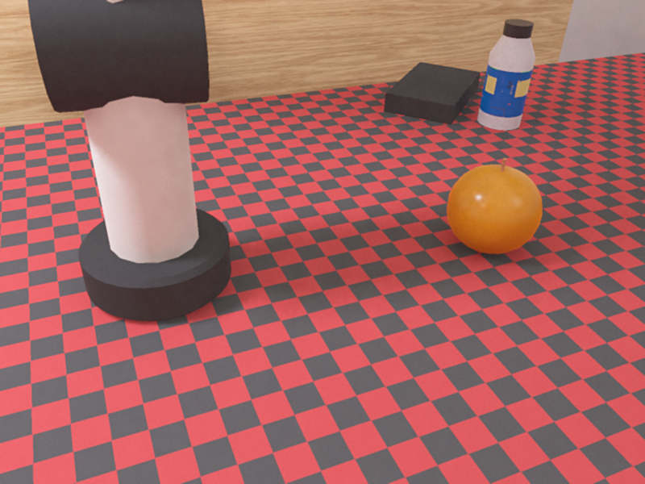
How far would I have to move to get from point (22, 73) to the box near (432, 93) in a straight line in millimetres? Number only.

541

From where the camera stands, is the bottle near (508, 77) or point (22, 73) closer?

bottle near (508, 77)

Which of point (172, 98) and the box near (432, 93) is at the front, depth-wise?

point (172, 98)

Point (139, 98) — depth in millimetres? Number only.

328

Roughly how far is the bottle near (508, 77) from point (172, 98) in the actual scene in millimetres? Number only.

430

